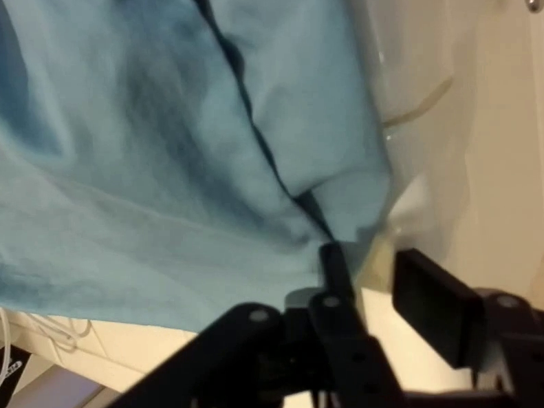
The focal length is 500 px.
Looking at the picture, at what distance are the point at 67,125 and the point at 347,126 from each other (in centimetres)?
8.6

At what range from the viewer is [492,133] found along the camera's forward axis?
0.222 meters

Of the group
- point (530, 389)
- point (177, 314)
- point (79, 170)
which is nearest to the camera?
point (530, 389)

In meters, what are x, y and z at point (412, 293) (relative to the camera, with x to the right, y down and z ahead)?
(0.042, 0.027, 0.150)

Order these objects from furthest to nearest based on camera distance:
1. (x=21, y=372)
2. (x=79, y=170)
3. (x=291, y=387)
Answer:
(x=21, y=372) → (x=79, y=170) → (x=291, y=387)

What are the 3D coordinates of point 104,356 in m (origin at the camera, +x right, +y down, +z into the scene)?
(-0.126, 0.115, 0.381)

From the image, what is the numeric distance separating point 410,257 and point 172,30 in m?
0.096

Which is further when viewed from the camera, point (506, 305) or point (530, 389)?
point (506, 305)

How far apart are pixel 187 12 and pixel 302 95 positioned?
0.041 metres

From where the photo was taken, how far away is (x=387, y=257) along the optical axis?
0.169 meters

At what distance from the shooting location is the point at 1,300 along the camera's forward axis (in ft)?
0.930

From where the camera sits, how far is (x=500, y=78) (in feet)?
0.754

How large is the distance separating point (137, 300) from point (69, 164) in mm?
107

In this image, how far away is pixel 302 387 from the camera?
12.3 centimetres

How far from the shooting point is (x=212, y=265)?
203mm

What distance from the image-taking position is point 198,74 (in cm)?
14.7

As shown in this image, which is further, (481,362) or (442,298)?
(442,298)

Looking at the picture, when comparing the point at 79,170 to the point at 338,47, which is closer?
the point at 338,47

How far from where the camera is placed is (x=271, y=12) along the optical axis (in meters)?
0.124

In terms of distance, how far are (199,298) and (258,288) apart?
0.119 feet

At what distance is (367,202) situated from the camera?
0.149 metres

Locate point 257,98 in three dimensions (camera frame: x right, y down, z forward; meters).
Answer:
(-0.004, -0.030, 0.145)

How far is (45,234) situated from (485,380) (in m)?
0.238
